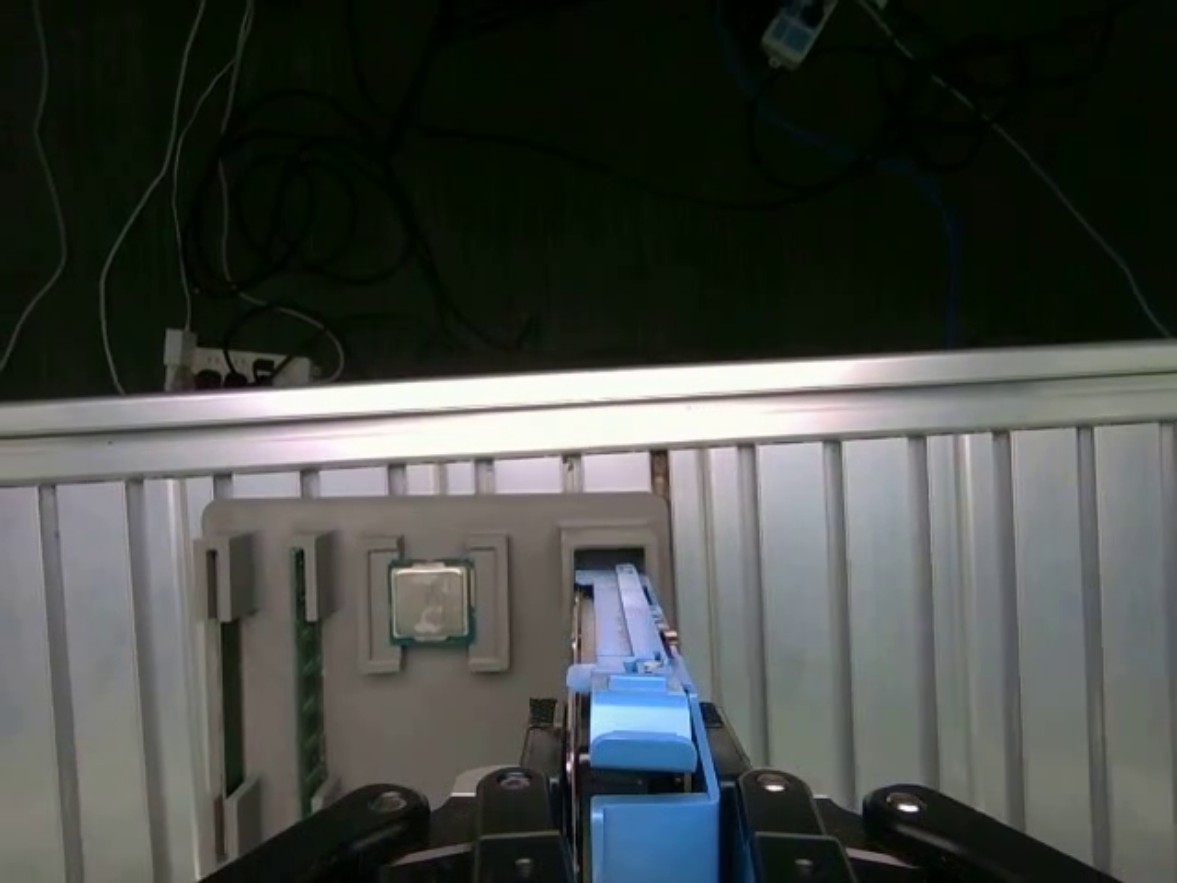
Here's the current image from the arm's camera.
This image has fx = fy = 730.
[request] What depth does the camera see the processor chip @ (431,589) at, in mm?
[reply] 312mm
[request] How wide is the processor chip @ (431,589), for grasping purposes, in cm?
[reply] 3.4cm
